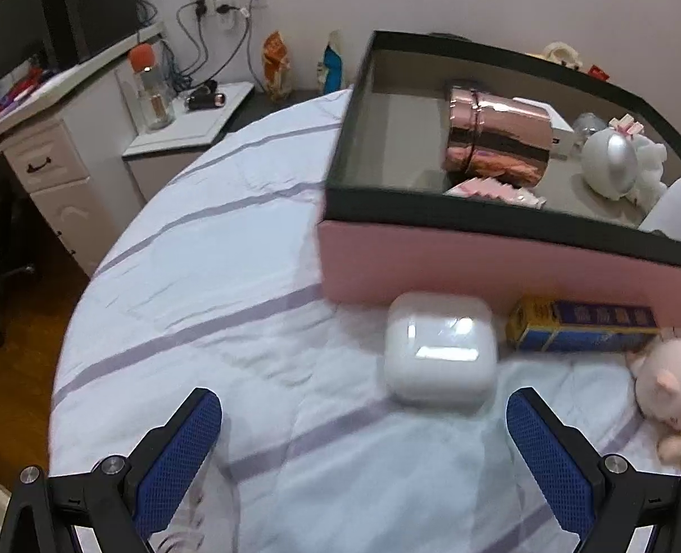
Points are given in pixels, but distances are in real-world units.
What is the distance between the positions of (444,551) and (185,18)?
4.176ft

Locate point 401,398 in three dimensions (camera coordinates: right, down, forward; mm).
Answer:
(22, 44, 117)

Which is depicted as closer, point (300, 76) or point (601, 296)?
point (601, 296)

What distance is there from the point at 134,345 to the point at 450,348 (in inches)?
5.14

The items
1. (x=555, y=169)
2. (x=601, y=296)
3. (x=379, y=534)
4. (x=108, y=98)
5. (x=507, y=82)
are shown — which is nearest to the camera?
(x=379, y=534)

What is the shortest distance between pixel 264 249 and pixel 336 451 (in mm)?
98

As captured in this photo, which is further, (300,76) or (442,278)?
(300,76)

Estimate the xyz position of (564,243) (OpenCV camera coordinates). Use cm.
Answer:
(7.8, -1.2, 10.2)

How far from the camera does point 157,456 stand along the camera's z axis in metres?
0.070

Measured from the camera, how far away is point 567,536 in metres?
0.078

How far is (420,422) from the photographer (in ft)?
0.368

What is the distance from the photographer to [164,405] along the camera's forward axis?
115mm

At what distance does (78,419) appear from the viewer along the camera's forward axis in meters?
0.109

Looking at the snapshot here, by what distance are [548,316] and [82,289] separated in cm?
144.0

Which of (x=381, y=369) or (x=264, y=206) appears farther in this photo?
(x=264, y=206)

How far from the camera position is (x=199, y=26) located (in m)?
0.817

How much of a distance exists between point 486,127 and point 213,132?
2.691 ft

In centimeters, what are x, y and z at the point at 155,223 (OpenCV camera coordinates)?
(-10.7, -3.1, 17.9)

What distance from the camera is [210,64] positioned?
0.931 metres

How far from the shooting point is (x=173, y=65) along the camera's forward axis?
2.999 feet

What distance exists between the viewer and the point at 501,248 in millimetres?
108

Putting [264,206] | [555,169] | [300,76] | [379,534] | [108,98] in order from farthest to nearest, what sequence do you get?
[300,76], [108,98], [555,169], [264,206], [379,534]

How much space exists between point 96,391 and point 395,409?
0.126 meters
